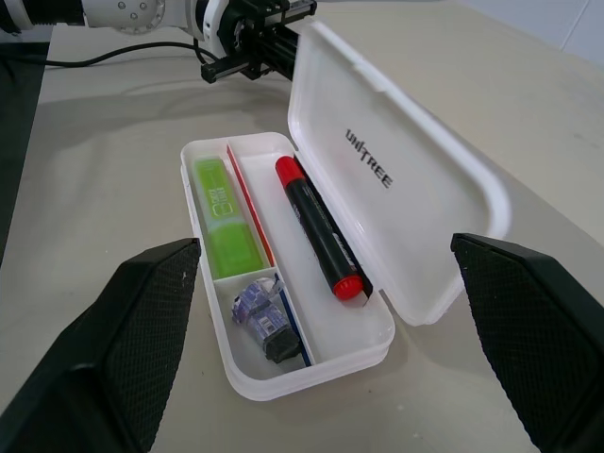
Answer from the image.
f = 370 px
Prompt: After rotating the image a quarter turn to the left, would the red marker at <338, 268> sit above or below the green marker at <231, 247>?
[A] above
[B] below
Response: A

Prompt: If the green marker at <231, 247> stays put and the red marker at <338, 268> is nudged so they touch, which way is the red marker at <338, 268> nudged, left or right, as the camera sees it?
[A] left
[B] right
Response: A

